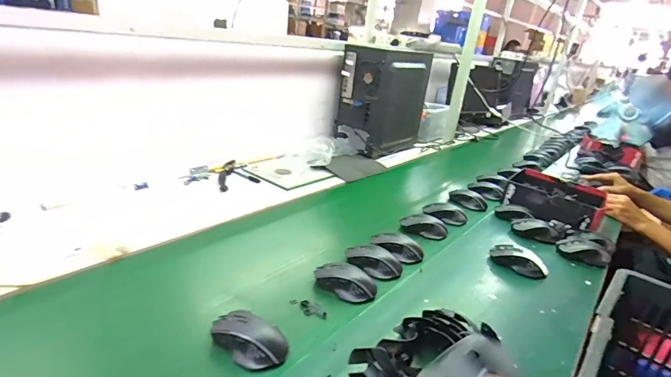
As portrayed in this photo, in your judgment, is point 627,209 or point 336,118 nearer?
point 627,209

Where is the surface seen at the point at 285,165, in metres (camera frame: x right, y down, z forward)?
(-0.165, -0.077, 1.269)

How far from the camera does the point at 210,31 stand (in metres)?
1.164

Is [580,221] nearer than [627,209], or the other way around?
[580,221]

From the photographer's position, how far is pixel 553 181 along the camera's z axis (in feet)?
3.900

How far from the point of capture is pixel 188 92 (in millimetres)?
1136

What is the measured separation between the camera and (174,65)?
1.082 meters

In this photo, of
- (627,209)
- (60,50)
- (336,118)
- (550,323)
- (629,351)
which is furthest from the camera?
(336,118)

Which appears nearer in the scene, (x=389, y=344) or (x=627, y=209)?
(x=389, y=344)

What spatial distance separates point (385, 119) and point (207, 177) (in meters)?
0.679

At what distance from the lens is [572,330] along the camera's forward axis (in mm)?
644

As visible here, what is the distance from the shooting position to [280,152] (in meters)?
1.389

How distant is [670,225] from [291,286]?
1.437 m

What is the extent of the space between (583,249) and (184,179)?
1.029 meters

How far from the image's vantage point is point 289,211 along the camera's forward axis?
1027mm

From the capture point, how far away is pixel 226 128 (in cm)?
125.4

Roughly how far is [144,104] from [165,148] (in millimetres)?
133

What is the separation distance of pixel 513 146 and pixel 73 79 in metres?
2.152

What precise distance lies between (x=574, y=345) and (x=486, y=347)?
0.714 ft

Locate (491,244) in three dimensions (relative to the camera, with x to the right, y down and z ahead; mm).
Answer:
(401, 144, 990)

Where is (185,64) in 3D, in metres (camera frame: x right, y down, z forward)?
(-0.430, -0.355, 1.105)

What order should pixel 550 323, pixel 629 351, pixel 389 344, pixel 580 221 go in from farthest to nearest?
pixel 580 221
pixel 629 351
pixel 550 323
pixel 389 344

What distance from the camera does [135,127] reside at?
3.401 ft
